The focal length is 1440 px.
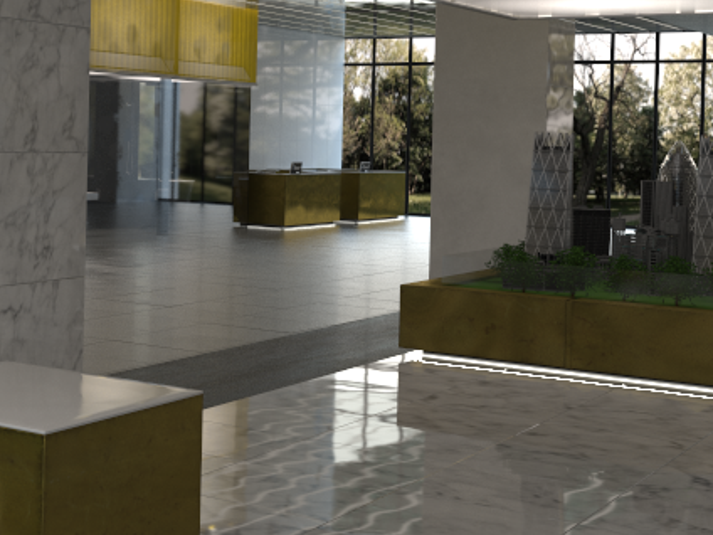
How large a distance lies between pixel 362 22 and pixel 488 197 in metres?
21.8

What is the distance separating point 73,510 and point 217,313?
46.4ft

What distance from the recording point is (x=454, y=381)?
54.2 ft

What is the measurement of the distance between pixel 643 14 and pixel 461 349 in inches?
200

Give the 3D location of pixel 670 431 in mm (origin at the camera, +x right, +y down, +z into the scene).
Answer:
(2572, 1409, 14599)

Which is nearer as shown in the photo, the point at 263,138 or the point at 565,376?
the point at 565,376

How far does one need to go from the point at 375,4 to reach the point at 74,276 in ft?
90.4

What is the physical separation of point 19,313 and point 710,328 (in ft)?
27.6

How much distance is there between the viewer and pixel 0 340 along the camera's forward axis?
10591 mm

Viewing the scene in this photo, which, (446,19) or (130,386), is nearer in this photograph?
(130,386)

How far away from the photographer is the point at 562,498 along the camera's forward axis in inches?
453

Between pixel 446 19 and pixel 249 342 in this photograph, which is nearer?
pixel 249 342

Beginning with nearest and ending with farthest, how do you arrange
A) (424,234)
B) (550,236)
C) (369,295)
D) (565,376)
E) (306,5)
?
(565,376) < (550,236) < (369,295) < (306,5) < (424,234)

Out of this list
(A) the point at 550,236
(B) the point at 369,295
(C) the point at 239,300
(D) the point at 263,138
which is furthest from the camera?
(D) the point at 263,138

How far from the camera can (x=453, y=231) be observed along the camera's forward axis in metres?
23.6

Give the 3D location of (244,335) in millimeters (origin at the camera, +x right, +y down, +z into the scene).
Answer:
(-1375, 877, 18899)

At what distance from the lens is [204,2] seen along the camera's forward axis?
121 ft

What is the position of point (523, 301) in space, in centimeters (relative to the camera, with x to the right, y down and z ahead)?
(171, 35, 1752)

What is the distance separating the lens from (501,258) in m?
19.3

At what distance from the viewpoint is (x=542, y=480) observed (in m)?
12.1

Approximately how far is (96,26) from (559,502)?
22.6 meters

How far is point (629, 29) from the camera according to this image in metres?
46.9

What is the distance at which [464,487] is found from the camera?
11.6m
